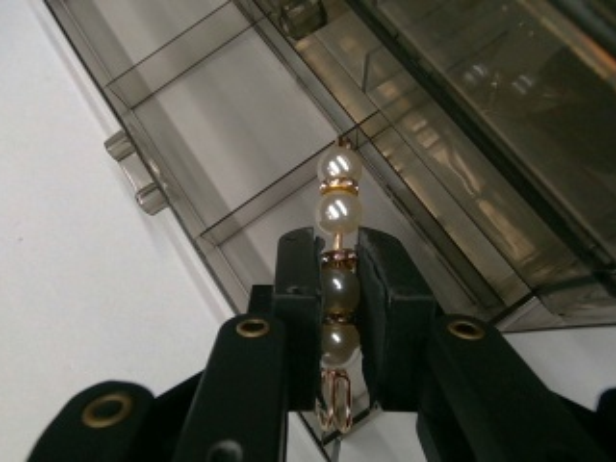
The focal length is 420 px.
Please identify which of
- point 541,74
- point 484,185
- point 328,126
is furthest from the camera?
point 328,126

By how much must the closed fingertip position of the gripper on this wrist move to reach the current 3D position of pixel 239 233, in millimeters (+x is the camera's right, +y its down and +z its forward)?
(-30, -5, 43)

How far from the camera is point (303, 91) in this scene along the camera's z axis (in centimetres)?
16.8

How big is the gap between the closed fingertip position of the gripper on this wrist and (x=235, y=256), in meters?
0.05

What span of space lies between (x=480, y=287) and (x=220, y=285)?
0.297 ft

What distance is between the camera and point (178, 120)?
0.17 m

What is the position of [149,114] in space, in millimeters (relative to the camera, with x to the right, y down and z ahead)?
(-66, -49, 172)

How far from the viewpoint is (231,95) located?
170 millimetres

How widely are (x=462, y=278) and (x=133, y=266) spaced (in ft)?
0.39

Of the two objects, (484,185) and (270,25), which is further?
(270,25)

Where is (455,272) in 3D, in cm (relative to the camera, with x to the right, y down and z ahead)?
(5.0, 1.4, 14.5)

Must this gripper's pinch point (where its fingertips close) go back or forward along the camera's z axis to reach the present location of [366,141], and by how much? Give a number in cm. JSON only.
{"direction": "forward", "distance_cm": 4.4}

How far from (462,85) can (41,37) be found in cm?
19.6

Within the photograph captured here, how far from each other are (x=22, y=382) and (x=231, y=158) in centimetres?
11.4

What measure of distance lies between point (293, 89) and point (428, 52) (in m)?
0.09

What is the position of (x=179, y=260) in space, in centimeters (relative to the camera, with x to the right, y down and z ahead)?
(-4.8, 1.1, 15.5)

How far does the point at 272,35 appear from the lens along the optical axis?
0.570 ft

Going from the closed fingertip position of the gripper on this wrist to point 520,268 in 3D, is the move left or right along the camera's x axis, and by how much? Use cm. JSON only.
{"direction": "right", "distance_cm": 4.8}

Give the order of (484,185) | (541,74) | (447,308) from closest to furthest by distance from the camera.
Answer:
(541,74) < (484,185) < (447,308)

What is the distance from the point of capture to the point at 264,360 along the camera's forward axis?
2.37 inches

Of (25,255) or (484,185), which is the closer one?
(484,185)

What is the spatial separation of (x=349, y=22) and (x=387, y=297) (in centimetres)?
7.4

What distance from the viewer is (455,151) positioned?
9.9 cm

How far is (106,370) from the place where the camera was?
147 mm

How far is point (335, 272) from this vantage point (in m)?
0.09

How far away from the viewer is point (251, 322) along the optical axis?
6.9 cm

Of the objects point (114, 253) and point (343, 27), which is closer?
point (343, 27)
